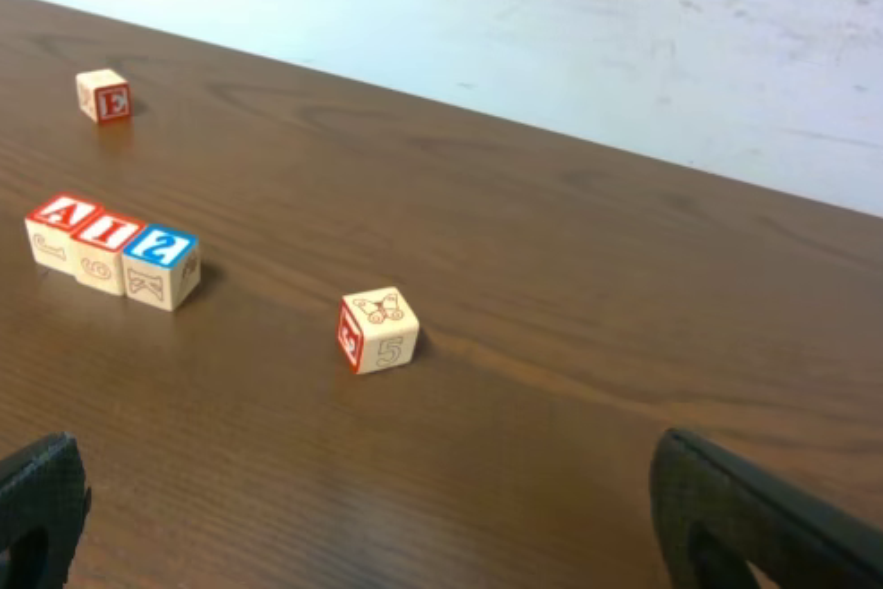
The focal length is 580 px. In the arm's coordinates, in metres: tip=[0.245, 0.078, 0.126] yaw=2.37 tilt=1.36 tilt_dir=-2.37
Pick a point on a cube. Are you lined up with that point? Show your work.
Cube: at (102, 86)
Where the gripper would land, going straight down: below the picture
Error right in the picture ≈ -0.188 m
Error up in the picture ≈ 0.380 m
Picture right, in the arm's axes = (cos(yaw), sin(yaw)) = (cos(2.37), sin(2.37)) = (-0.717, 0.697)
Picture up, in the arm's axes = (-sin(yaw), cos(yaw)) = (-0.697, -0.717)
Move = error right × picture right + error up × picture up = -0.188 × (-0.717, 0.697) + 0.380 × (-0.697, -0.717) = (-0.130, -0.403) m
Target = tip + move = (0.245, 0.078) + (-0.130, -0.403) = (0.115, -0.325) m
Length of the move = √((-0.130)² + (-0.403)²) = 0.423 m
Lined up (within 0.02 m)? 0.423 ≥ 0.02, so no
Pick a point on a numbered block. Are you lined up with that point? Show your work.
Numbered block: at (377, 332)
Where the gripper would land, going straight down: below the picture
Error right in the picture ≈ 0.020 m
Error up in the picture ≈ 0.148 m
Picture right, in the arm's axes = (cos(yaw), sin(yaw)) = (cos(2.37), sin(2.37)) = (-0.717, 0.697)
Picture up, in the arm's axes = (-sin(yaw), cos(yaw)) = (-0.697, -0.717)
Move = error right × picture right + error up × picture up = 0.020 × (-0.717, 0.697) + 0.148 × (-0.697, -0.717) = (-0.117, -0.092) m
Target = tip + move = (0.245, 0.078) + (-0.117, -0.092) = (0.128, -0.014) m
Length of the move = √((-0.117)² + (-0.092)²) = 0.149 m
Lined up (within 0.02 m)? 0.149 ≥ 0.02, so no
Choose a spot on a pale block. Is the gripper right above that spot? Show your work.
Pale block: at (99, 242)
Where the gripper would land, going straight down: below the picture
Error right in the picture ≈ -0.122 m
Error up in the picture ≈ 0.188 m
Picture right, in the arm's axes = (cos(yaw), sin(yaw)) = (cos(2.37), sin(2.37)) = (-0.717, 0.697)
Picture up, in the arm's axes = (-sin(yaw), cos(yaw)) = (-0.697, -0.717)
Move = error right × picture right + error up × picture up = -0.122 × (-0.717, 0.697) + 0.188 × (-0.697, -0.717) = (-0.044, -0.220) m
Target = tip + move = (0.245, 0.078) + (-0.044, -0.220) = (0.201, -0.142) m
Length of the move = √((-0.044)² + (-0.220)²) = 0.224 m
Lined up (within 0.02 m)? 0.224 ≥ 0.02, so no
